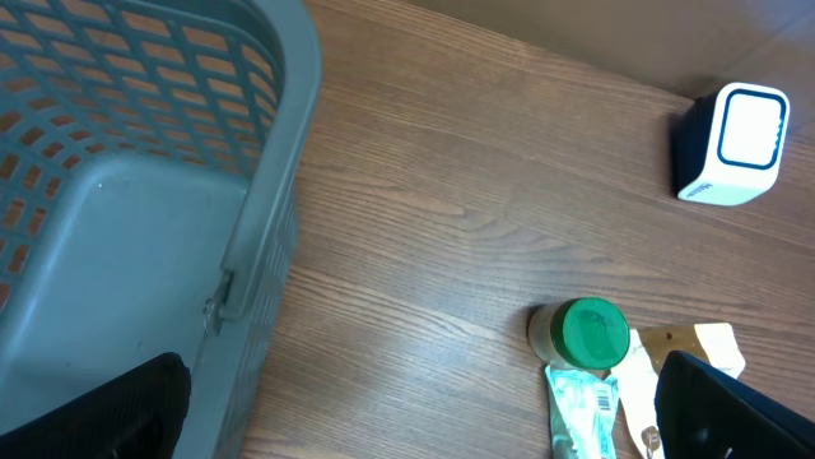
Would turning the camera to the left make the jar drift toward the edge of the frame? yes
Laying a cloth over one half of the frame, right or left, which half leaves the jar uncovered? left
